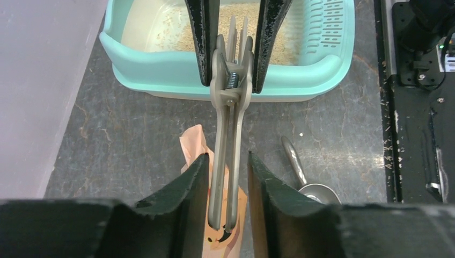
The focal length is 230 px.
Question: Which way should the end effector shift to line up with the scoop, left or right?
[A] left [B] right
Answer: [B] right

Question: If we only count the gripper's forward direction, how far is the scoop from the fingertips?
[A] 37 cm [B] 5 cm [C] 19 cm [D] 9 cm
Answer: [D] 9 cm

